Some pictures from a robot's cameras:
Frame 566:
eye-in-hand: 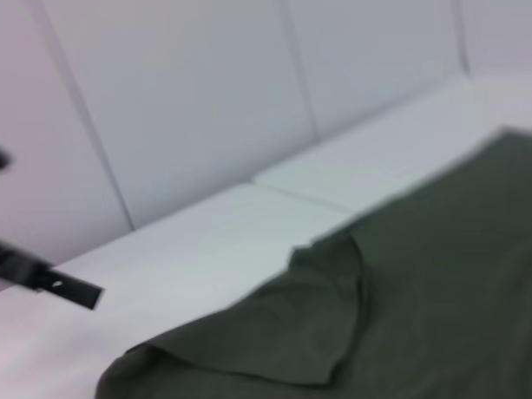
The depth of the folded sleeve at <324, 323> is 0.475m.
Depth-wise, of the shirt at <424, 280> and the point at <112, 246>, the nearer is the shirt at <424, 280>.
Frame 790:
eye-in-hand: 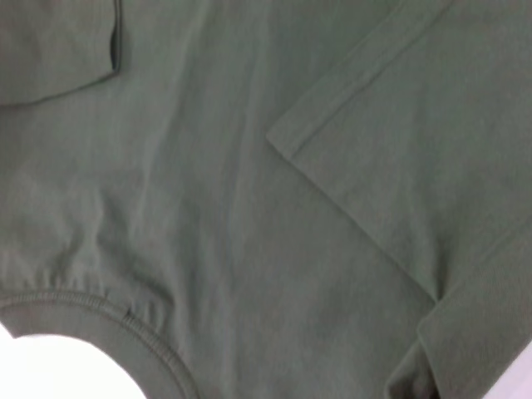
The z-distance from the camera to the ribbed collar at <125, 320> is 0.277m.
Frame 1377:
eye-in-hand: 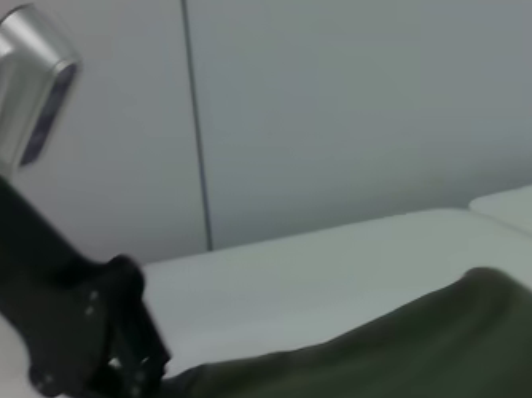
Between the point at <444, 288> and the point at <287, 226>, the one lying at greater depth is the point at <287, 226>.
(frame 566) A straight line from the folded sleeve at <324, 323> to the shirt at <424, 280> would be 0.109m long.
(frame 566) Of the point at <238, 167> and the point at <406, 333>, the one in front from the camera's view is the point at <406, 333>.
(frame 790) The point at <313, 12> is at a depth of 0.271m.
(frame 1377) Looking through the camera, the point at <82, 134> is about 0.760m away.
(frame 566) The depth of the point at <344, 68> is 1.041m.
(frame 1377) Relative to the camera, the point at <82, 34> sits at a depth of 0.742m.
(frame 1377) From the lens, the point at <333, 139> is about 0.825m away.
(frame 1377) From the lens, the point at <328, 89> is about 0.813m away.
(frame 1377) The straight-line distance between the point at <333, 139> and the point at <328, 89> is 0.043m.
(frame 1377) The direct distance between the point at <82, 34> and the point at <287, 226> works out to 0.233m.
